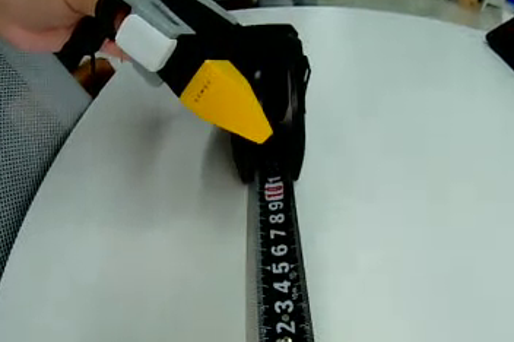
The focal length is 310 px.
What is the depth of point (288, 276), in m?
0.132
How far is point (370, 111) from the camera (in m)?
0.259
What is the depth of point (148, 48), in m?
0.125
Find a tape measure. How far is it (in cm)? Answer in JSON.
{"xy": [284, 317], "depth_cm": 12.0}
